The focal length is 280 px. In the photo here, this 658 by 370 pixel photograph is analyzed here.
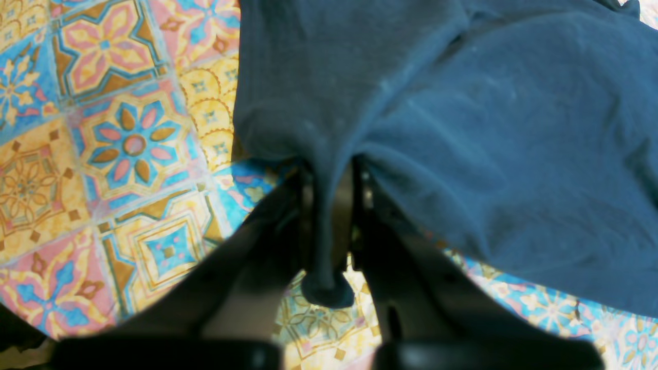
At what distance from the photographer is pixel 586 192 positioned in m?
0.23

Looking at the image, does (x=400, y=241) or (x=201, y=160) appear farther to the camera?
(x=201, y=160)

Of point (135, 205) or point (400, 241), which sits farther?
point (135, 205)

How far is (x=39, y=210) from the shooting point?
0.680 feet

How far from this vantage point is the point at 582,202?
0.761ft

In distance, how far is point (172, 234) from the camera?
0.701 ft

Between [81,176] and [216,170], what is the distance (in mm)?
101

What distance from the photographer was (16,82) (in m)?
0.22

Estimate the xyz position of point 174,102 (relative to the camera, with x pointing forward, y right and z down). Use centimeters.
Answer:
(22.9, -13.2, -7.0)

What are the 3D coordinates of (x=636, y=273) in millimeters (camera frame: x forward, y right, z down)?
(224, 248, 71)

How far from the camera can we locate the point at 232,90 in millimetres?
236

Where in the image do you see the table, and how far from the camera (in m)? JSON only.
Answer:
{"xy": [118, 144], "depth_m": 0.220}

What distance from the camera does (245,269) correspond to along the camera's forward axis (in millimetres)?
65

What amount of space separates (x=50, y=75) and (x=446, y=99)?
31.8 centimetres

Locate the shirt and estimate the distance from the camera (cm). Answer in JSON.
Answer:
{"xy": [488, 128], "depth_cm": 22.3}

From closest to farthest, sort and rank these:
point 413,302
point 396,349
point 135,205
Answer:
point 396,349 → point 413,302 → point 135,205

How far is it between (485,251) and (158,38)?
32.0 centimetres

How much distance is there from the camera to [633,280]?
0.22 metres

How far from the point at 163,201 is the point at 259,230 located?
0.18m
